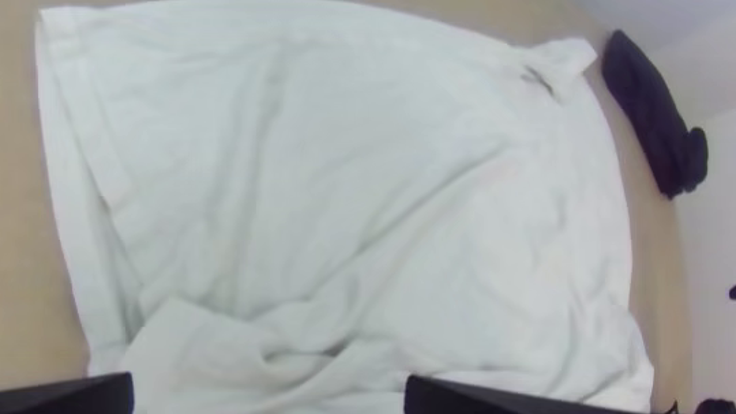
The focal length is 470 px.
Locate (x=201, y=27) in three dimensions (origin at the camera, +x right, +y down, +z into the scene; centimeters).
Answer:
(-10.5, -12.3, 28.5)

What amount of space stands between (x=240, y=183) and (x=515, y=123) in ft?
0.988

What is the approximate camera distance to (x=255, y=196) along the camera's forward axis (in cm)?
27.6

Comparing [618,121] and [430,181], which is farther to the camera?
[618,121]

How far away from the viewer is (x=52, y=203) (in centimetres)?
20.7

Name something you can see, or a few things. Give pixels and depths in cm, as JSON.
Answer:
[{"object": "shirt", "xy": [329, 164], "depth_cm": 31.2}]

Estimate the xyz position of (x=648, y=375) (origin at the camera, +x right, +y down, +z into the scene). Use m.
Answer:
(0.340, 0.177, 0.457)

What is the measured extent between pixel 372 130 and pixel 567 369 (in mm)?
297

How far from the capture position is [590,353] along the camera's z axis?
0.444m

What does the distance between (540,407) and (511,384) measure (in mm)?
325

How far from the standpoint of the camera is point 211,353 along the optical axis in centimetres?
23.6

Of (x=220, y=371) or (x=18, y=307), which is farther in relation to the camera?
(x=220, y=371)

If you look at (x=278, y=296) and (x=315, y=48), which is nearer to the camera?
(x=278, y=296)

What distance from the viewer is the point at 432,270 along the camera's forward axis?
344 millimetres

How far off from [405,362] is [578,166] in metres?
0.338

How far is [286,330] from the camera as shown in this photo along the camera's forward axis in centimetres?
26.5

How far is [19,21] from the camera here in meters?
0.215

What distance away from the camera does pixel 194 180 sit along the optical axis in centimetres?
25.6
